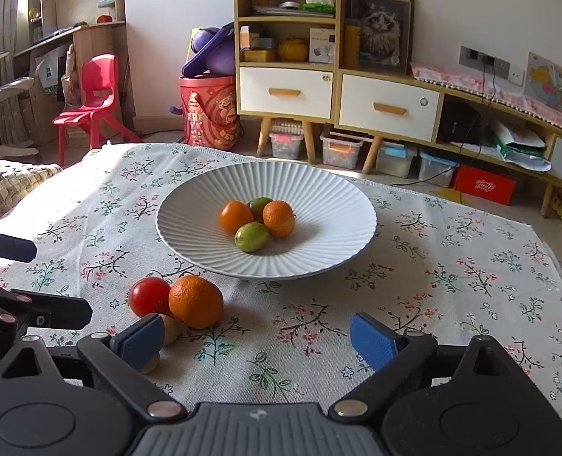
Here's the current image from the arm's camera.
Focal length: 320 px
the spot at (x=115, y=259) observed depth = 28.0 cm
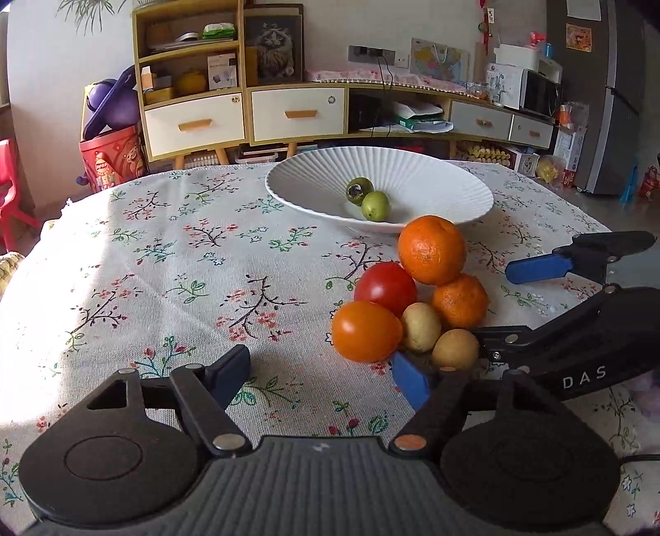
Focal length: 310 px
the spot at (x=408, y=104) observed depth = 123.3 cm
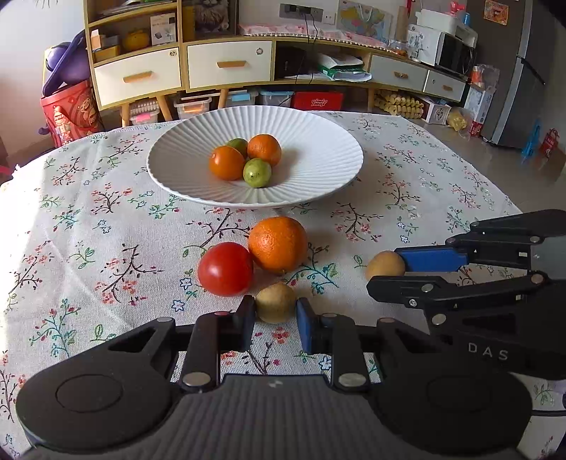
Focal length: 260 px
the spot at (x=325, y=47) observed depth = 107.5 cm
